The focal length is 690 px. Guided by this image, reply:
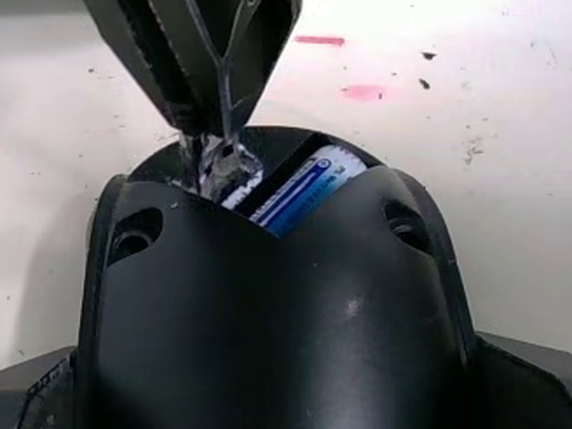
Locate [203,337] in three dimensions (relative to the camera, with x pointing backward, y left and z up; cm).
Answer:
(-9.0, 1.1, -1.6)

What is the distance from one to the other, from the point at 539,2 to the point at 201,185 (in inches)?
4.56

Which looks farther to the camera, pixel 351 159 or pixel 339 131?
pixel 339 131

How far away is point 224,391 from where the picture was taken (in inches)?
3.35

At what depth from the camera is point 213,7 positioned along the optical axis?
8.6cm

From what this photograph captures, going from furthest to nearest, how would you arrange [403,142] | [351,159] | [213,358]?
[403,142]
[351,159]
[213,358]

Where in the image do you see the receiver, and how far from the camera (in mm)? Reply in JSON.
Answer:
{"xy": [225, 163], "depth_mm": 108}

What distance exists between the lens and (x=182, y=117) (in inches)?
4.17

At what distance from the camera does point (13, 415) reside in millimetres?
64

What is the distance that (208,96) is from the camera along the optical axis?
102 millimetres

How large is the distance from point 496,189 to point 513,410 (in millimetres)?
68

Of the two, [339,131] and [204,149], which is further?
[339,131]

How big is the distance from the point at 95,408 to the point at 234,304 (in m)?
0.023

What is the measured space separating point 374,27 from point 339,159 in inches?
2.91

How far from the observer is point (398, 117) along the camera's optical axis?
0.155m

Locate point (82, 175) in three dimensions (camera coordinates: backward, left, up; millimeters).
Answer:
(-140, 42, 8)

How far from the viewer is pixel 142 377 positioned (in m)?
0.087

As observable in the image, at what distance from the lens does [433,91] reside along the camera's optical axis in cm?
16.0
